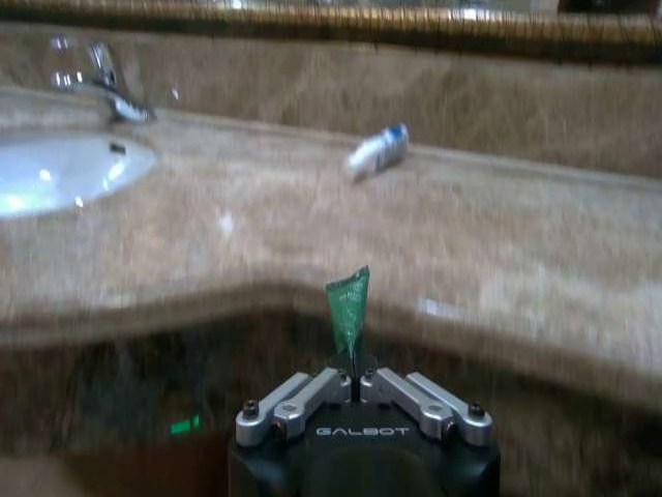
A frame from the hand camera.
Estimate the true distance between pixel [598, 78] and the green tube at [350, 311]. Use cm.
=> About 55.6 cm apart.
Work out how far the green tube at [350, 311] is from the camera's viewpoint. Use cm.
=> Close to 23.0 cm.
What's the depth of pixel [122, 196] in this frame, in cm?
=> The camera is 50.0 cm from pixel [122, 196].
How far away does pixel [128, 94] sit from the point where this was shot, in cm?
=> Depth: 74.1 cm.
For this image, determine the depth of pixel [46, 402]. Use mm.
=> That's 389 mm.
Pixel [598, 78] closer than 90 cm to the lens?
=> yes
